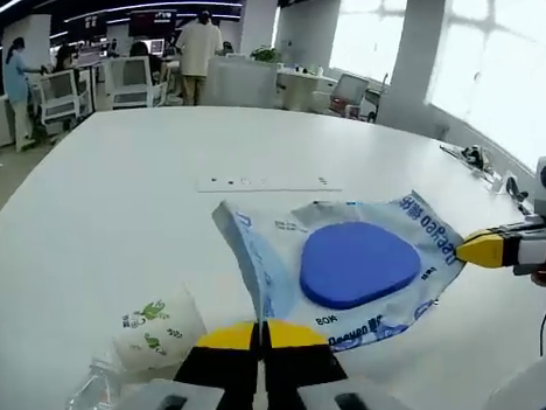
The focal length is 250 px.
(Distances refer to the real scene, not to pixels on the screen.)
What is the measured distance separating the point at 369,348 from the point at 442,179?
0.736 m

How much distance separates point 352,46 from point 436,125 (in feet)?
7.076

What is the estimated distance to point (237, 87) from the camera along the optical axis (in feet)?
4.701

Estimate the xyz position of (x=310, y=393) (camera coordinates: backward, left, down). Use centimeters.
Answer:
(-5.6, -1.2, 5.5)

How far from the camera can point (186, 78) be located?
232.2cm

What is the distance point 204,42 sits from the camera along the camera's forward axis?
2071 millimetres

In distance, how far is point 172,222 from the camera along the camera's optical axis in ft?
1.130

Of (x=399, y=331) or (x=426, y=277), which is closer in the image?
(x=399, y=331)

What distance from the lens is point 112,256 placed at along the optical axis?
10.65 inches

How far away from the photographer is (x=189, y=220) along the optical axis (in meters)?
0.356

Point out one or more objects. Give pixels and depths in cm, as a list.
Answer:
- white table (113, 192): 37.7 cm
- blue-padded plastic bag (347, 268): 15.6 cm

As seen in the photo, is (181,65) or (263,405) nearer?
(263,405)

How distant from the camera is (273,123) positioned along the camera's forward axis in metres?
0.804

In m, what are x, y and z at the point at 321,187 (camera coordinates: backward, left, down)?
(-0.498, -0.099, -0.036)

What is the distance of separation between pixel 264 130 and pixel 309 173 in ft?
0.877

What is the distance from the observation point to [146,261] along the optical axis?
0.914 ft

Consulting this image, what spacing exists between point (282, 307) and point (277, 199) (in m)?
0.315

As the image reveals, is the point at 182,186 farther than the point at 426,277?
Yes
